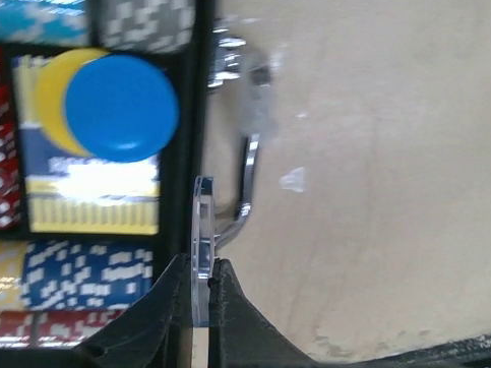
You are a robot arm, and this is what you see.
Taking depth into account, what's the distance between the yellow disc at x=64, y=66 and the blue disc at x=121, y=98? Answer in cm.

2.7 centimeters

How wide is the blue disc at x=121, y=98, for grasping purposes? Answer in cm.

4.9 centimeters

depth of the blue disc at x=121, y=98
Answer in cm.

19.2 centimeters

